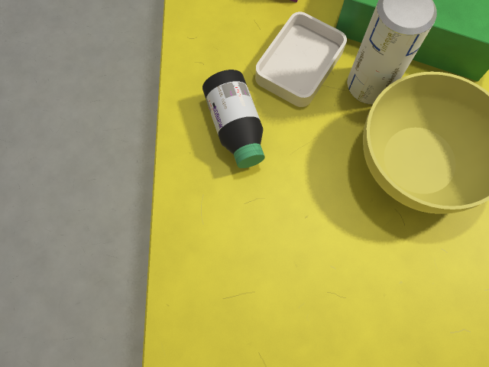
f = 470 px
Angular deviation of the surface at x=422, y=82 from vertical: 7 deg
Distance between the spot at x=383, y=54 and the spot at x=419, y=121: 0.109 meters
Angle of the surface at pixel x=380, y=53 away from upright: 0 deg
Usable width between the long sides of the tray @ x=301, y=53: 0.065 meters
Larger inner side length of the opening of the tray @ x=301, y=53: 0.093 meters
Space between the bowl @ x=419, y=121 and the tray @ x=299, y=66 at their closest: 0.067 meters
